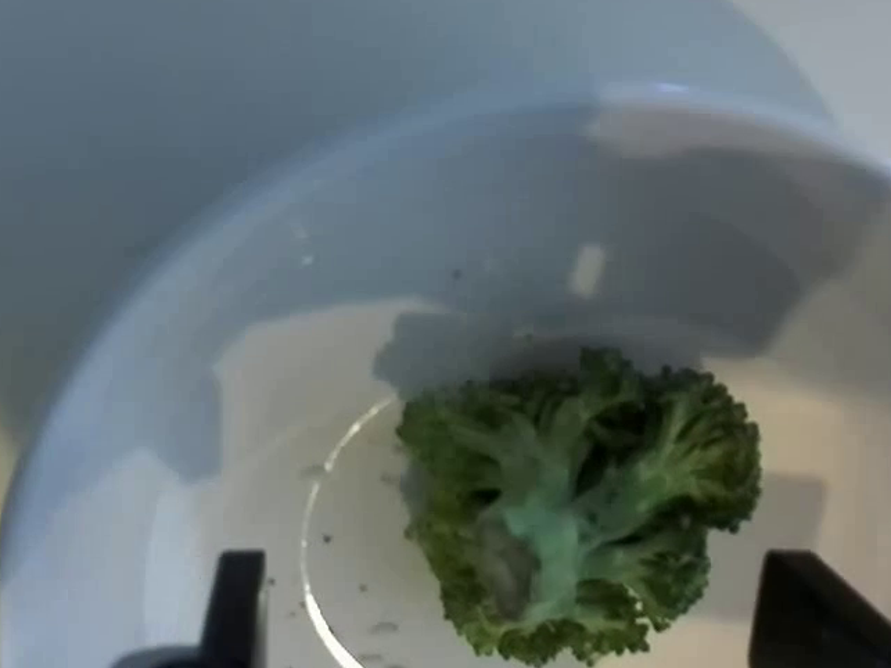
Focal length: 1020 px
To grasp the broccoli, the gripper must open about 6 cm.
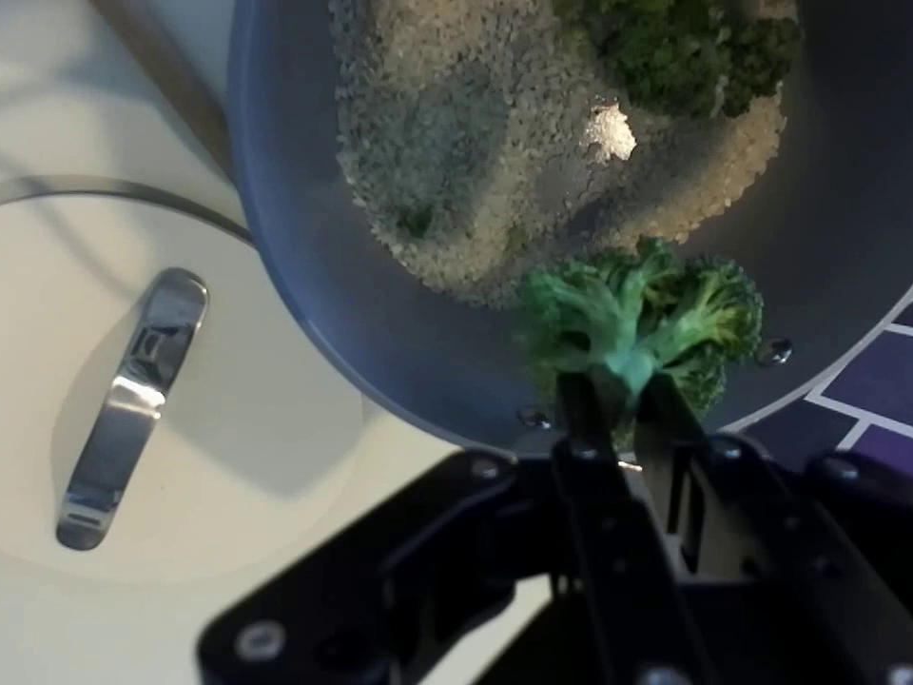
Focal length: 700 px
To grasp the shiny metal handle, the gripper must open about 2 cm.
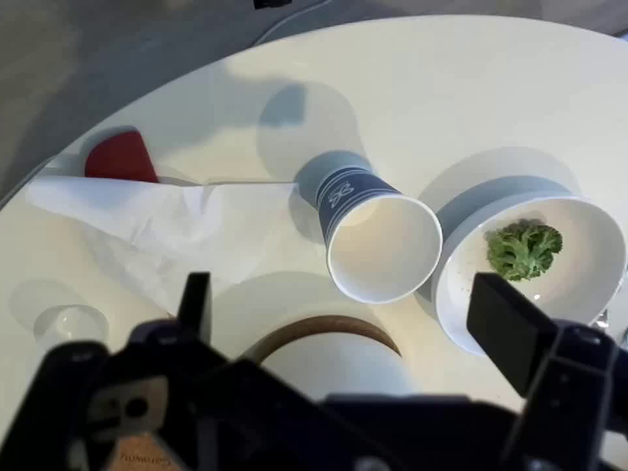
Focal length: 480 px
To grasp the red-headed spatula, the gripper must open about 5 cm.
